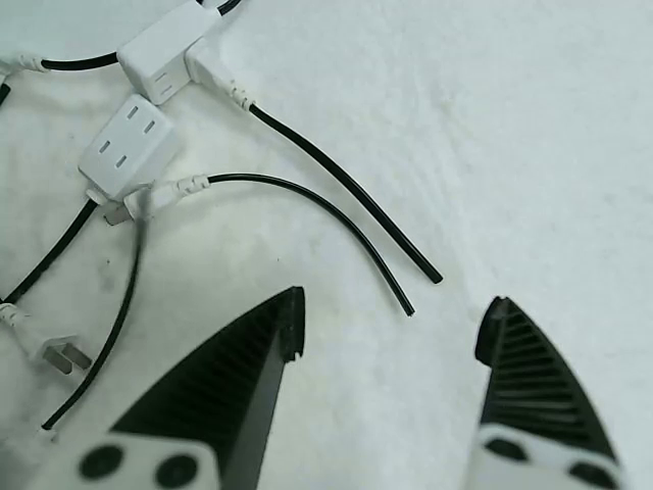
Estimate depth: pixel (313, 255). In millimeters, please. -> Roughly 227 mm from the viewpoint.
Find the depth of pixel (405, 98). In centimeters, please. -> Around 23.5 cm.
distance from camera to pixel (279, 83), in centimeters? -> Pixel (279, 83) sits about 24.2 cm away.
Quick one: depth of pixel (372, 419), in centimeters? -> Pixel (372, 419) sits about 21.3 cm away.
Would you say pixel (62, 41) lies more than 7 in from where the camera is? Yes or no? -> yes
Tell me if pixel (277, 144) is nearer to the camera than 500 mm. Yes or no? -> yes
